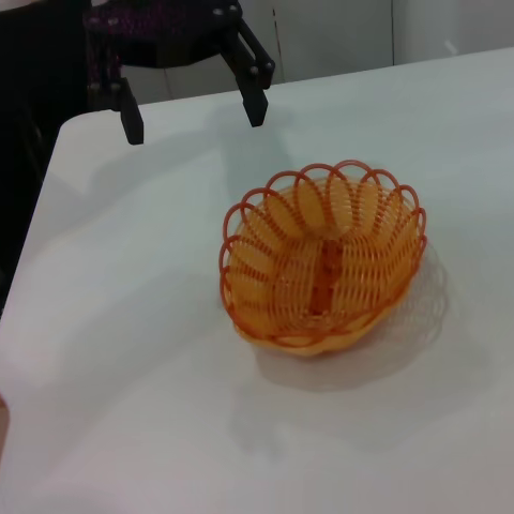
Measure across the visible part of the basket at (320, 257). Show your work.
Physical span ≈ 15.5 cm
Edge pixels: (220, 258), (420, 258)
Apparent span = 420 - 220 = 200 px
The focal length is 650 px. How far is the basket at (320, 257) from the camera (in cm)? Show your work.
Depth = focal length × physical span / apparent span = 650 × 15.5 / 200 = 50.4 cm
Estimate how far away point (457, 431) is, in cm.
36.4
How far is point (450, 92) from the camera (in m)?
0.71
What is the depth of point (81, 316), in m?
0.46
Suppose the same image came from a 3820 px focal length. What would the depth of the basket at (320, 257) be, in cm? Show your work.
Depth = focal length × physical span / apparent span = 3820 × 15.5 / 200 = 296.1 cm
